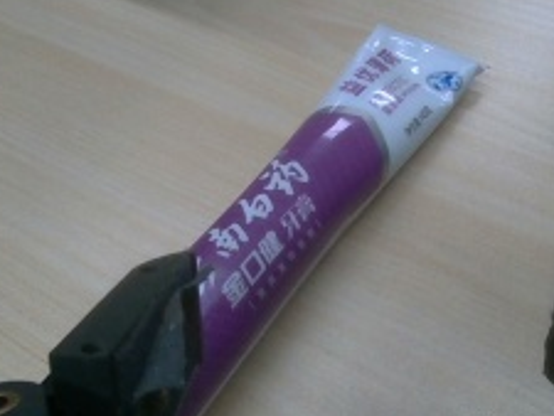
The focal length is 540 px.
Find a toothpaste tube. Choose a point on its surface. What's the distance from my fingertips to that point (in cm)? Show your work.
Where the fingertips would meet: pixel (368, 279), depth: about 11.2 cm
Toothpaste tube: pixel (402, 84), depth: about 18.1 cm
Forward = object depth - fingertip depth = 18.1 - 11.2 = 6.9 cm
Right of the fingertips: about 1.7 cm
Down from the fingertips: about -6.2 cm
Total distance = sqrt(forward^2 + right^2 + down^2) = sqrt(6.9^2 + 1.7^2 + (-6.2)^2) = 9.4 cm
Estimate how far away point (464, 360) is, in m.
0.147
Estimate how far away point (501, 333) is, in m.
0.151
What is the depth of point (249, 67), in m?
0.217
